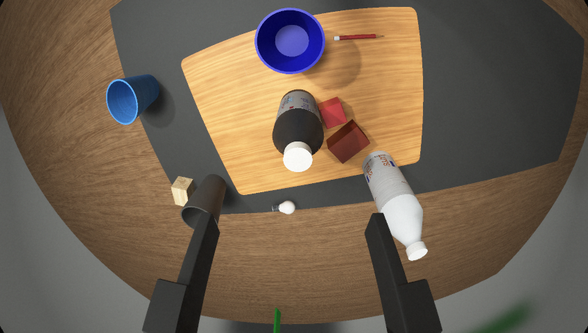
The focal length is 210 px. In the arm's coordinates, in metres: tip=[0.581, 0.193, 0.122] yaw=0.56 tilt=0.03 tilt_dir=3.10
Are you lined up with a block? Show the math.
Block: at (332, 112)
Spot straight below the gripper: (294, 154)
Error right in the image ≈ 0.058 m
Error up in the image ≈ -0.003 m
Image right, in the arm's axes = (cos(yaw), sin(yaw)) = (cos(0.56), sin(0.56)) = (0.847, 0.531)
Image up, in the arm's axes = (-sin(yaw), cos(yaw)) = (-0.531, 0.847)
Move = error right × image right + error up × image up = 0.058 × (0.847, 0.531) + (-0.003) × (-0.531, 0.847) = (0.051, 0.028) m
Target = tip + move = (0.581, 0.193) + (0.051, 0.028) = (0.632, 0.221) m
Distance to move = √(0.051² + 0.028²) = 0.058 m
Lined up (within 0.02 m)? 0.058 ≥ 0.02, so no
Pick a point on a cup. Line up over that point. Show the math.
Cup: at (289, 41)
Spot straight below the gripper: (294, 154)
Error right in the image ≈ -0.013 m
Error up in the image ≈ 0.107 m
Image right, in the arm's axes = (cos(yaw), sin(yaw)) = (cos(0.56), sin(0.56)) = (0.847, 0.531)
Image up, in the arm's axes = (-sin(yaw), cos(yaw)) = (-0.531, 0.847)
Move = error right × image right + error up × image up = -0.013 × (0.847, 0.531) + 0.107 × (-0.531, 0.847) = (-0.068, 0.084) m
Target = tip + move = (0.581, 0.193) + (-0.068, 0.084) = (0.513, 0.277) m
Distance to move = √((-0.068)² + 0.084²) = 0.108 m
Lined up before moving (within 0.02 m)? 0.108 ≥ 0.02, so no
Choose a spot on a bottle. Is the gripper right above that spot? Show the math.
Bottle: at (298, 130)
Spot straight below the gripper: (294, 154)
Error right in the image ≈ 0.003 m
Error up in the image ≈ 0.012 m
Image right, in the arm's axes = (cos(yaw), sin(yaw)) = (cos(0.56), sin(0.56)) = (0.847, 0.531)
Image up, in the arm's axes = (-sin(yaw), cos(yaw)) = (-0.531, 0.847)
Move = error right × image right + error up × image up = 0.003 × (0.847, 0.531) + 0.012 × (-0.531, 0.847) = (-0.004, 0.012) m
Target = tip + move = (0.581, 0.193) + (-0.004, 0.012) = (0.577, 0.205) m
Distance to move = √((-0.004)² + 0.012²) = 0.013 m
Lined up (within 0.02 m)? 0.013 < 0.02, so yes
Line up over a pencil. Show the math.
Pencil: at (356, 37)
Spot straight below the gripper: (294, 154)
Error right in the image ≈ 0.093 m
Error up in the image ≈ 0.121 m
Image right, in the arm's axes = (cos(yaw), sin(yaw)) = (cos(0.56), sin(0.56)) = (0.847, 0.531)
Image up, in the arm's axes = (-sin(yaw), cos(yaw)) = (-0.531, 0.847)
Move = error right × image right + error up × image up = 0.093 × (0.847, 0.531) + 0.121 × (-0.531, 0.847) = (0.015, 0.152) m
Target = tip + move = (0.581, 0.193) + (0.015, 0.152) = (0.596, 0.345) m
Distance to move = √(0.015² + 0.152²) = 0.153 m
Lined up before moving (within 0.02 m)? 0.153 ≥ 0.02, so no
